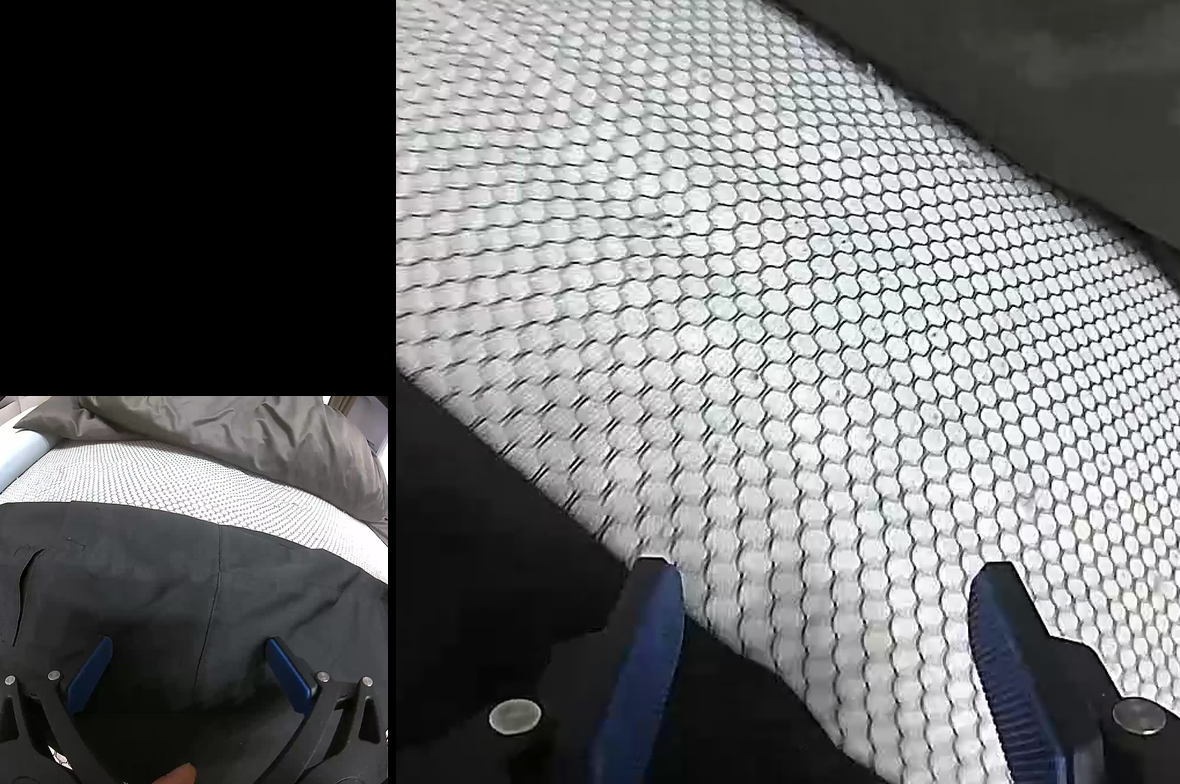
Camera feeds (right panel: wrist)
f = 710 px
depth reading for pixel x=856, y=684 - 19.0 cm
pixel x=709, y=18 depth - 28.0 cm
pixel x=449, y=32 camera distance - 22.5 cm
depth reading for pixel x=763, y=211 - 24.5 cm
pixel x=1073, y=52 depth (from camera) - 27.0 cm
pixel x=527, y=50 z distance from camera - 23.6 cm
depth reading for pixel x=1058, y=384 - 26.9 cm
